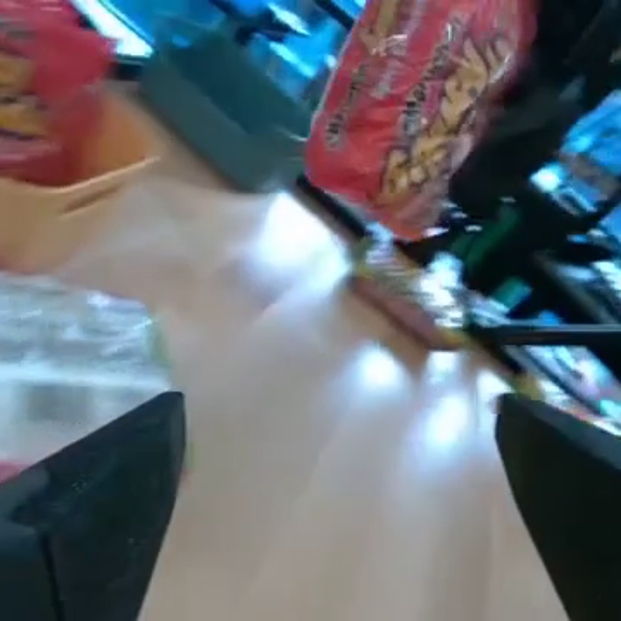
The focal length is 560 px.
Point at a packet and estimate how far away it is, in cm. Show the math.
Location: (433, 52)
Edge pixels: (342, 50), (483, 128)
Size in pixels = √((483 - 342)² + (128 - 50)²) = 161 px
Real size ≈ 7.9 cm
Depth = focal length × real size / size in pixels = 560 × 7.9 / 161 = 27.5 cm
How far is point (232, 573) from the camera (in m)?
0.263
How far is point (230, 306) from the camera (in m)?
0.419
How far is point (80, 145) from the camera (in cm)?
32.8
